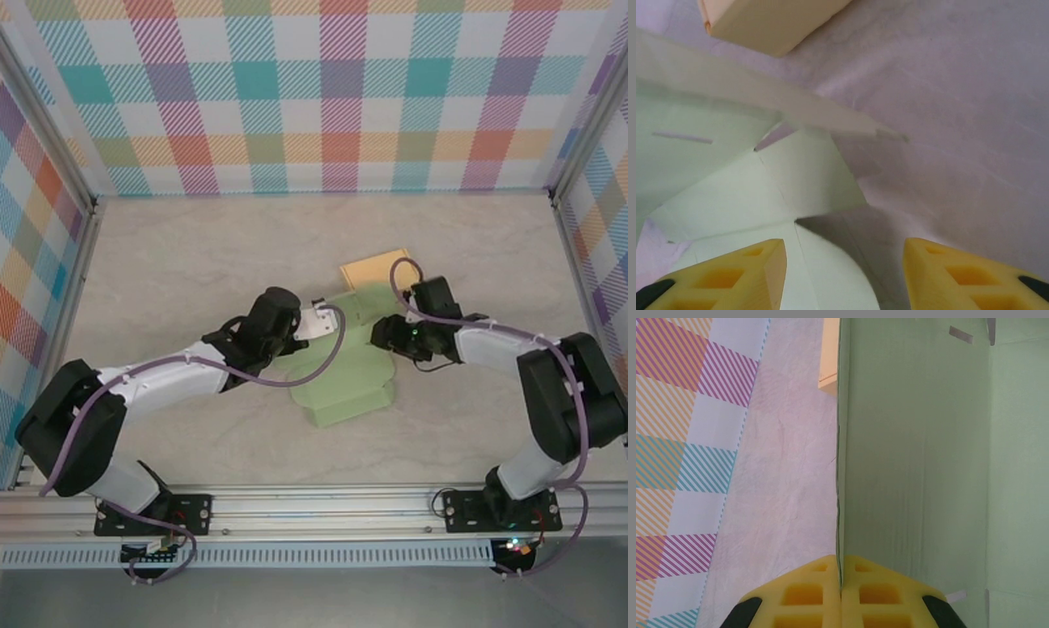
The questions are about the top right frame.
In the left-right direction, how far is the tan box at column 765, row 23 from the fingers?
I'd say 3.2 centimeters to the left.
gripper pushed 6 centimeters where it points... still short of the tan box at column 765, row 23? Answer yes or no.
no
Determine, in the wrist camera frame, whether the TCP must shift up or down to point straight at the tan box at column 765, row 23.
Up from the camera's view.
